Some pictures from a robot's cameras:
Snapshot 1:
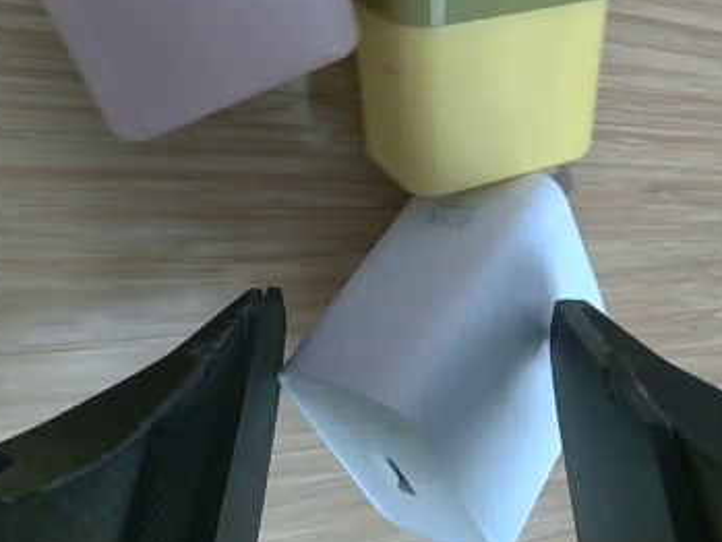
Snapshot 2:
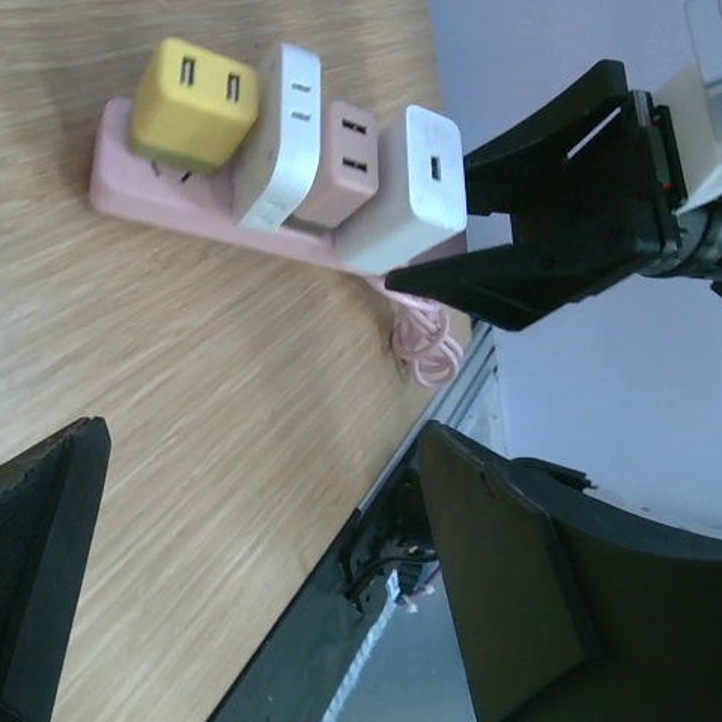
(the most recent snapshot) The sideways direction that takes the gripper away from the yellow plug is right.
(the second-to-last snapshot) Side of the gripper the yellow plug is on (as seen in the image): right
